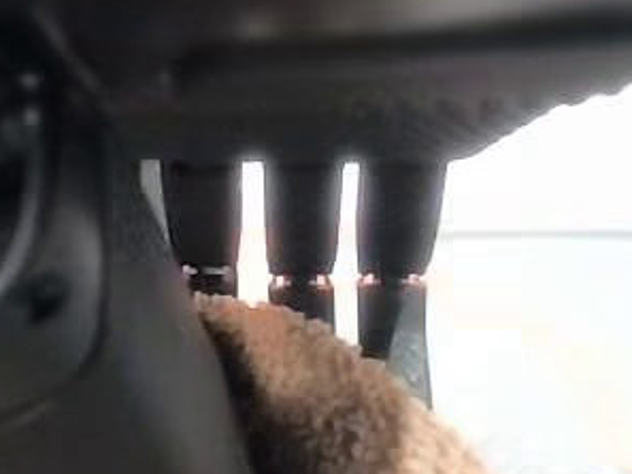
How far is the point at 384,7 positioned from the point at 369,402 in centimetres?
3.8

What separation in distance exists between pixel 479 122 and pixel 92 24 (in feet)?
0.135

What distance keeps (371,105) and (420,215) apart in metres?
0.047

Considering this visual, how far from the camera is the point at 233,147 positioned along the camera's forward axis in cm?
7.4

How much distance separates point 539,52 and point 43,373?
4.9 centimetres

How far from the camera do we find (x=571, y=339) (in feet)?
0.685

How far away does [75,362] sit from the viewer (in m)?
0.049

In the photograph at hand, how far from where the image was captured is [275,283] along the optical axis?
119 mm

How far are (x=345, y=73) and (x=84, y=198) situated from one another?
0.080ft

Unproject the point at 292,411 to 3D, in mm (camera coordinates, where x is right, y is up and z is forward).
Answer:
(-3, -19, 69)

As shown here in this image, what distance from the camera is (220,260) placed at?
11.9 centimetres

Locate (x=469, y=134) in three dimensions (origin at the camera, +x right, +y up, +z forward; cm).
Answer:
(1.7, 1.1, 7.6)

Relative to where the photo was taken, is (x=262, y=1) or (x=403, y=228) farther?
(x=403, y=228)

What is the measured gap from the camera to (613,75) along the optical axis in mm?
64

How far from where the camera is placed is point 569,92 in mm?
66

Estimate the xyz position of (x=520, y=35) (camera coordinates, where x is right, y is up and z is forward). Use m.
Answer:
(0.016, 0.016, 0.057)

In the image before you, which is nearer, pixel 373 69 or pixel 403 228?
pixel 373 69

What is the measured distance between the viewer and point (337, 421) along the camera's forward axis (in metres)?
0.067

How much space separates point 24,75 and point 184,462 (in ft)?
0.123

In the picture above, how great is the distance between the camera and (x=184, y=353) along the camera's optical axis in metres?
0.061
